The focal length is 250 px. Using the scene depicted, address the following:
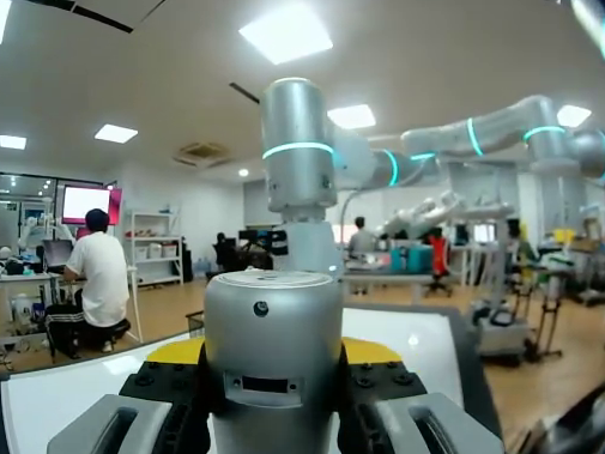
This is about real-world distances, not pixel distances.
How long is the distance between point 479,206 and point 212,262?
17.688 ft

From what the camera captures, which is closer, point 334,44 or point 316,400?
point 316,400

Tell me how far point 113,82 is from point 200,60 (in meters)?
1.06

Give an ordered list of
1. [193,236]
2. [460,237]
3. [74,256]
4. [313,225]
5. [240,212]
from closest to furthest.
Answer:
[313,225] → [74,256] → [460,237] → [193,236] → [240,212]

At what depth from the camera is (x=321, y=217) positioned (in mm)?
332

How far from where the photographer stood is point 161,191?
4686mm

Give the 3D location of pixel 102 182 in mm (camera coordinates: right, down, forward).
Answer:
(-4388, -1018, 4280)

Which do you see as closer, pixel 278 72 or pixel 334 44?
pixel 334 44

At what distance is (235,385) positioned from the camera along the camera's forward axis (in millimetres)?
70

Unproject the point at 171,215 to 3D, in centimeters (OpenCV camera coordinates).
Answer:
(-268.1, -25.6, 474.9)

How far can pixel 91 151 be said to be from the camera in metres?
3.30

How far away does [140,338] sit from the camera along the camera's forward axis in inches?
70.22

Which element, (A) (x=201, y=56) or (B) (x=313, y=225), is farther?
(A) (x=201, y=56)

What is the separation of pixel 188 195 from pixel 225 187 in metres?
1.11

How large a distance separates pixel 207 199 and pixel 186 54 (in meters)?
4.21

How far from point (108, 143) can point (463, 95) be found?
208.68 inches

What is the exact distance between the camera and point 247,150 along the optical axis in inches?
176.55

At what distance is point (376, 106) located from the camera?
9.701ft

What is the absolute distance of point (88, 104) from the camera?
2.02m

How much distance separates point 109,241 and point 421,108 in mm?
3694

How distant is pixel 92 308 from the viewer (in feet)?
3.59

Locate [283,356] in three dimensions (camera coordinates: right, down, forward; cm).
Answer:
(-0.5, 3.9, 6.9)

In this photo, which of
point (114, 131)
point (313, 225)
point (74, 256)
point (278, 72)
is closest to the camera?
point (313, 225)
